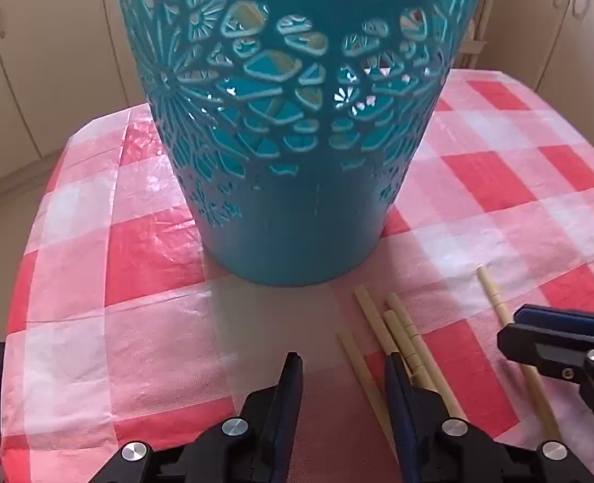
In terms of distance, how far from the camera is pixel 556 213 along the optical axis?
0.189 meters

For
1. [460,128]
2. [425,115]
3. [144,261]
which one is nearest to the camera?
[425,115]

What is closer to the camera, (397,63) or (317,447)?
(397,63)

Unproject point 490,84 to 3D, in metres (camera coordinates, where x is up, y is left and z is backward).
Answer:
(0.185, -0.209, -0.308)

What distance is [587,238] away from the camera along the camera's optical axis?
0.175m

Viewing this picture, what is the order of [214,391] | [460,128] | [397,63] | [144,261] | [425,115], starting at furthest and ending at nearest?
1. [460,128]
2. [144,261]
3. [214,391]
4. [425,115]
5. [397,63]

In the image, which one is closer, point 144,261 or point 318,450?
point 318,450

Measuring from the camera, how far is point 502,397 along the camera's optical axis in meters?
0.119

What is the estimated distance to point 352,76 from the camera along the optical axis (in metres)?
0.075

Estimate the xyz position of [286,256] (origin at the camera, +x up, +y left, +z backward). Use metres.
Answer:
(-0.006, 0.004, -0.138)

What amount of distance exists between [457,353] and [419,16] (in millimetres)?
134

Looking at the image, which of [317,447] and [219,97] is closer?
[219,97]

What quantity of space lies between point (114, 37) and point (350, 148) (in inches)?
39.85

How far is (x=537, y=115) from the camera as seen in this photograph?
0.273m

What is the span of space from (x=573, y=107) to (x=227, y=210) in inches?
37.43

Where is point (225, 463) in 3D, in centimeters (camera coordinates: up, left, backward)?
(-4.9, 1.8, -6.4)

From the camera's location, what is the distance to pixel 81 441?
0.108m

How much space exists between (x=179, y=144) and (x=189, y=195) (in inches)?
1.22

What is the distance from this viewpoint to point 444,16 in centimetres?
6.6

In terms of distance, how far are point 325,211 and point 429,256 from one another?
0.081m

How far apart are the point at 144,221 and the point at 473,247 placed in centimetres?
19.1

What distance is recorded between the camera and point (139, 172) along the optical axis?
21.7 cm

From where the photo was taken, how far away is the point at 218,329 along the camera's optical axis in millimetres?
146
